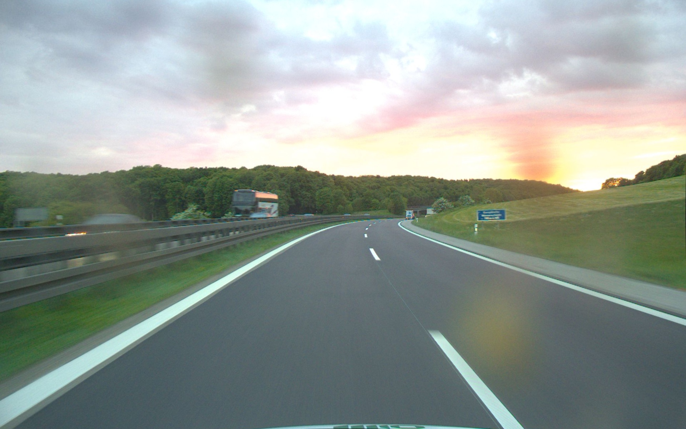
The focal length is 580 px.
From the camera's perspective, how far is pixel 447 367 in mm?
5832

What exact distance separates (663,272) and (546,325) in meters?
7.93

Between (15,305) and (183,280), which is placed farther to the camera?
(183,280)

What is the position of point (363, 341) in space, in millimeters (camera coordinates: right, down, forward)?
(171, 1487, 6873)

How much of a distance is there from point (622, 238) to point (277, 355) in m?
29.9

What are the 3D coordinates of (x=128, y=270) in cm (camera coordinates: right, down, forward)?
(-373, 96, 975)

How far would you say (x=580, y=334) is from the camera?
7.50 meters

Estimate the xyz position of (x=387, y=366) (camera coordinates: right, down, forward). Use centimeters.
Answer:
(39, 150, 585)

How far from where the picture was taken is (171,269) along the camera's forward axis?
13.4 metres

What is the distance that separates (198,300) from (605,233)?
108 ft

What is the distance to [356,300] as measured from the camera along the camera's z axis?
10.2 m

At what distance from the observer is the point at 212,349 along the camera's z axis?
640 cm

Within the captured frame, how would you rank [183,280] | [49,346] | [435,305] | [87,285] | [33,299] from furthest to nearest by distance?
[183,280]
[435,305]
[87,285]
[33,299]
[49,346]

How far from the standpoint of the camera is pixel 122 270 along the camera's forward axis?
31.1 ft

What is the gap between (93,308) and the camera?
8311mm

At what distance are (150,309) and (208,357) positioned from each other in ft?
11.2

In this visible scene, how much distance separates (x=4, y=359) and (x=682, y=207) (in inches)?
2405

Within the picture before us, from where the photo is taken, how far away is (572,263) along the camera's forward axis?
1833 centimetres

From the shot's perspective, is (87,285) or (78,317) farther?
(87,285)

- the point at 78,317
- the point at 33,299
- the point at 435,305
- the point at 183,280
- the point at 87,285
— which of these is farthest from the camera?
the point at 183,280

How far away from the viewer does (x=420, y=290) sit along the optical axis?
1170 centimetres

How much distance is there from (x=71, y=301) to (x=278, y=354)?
3.92 meters

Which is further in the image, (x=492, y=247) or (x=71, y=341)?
(x=492, y=247)
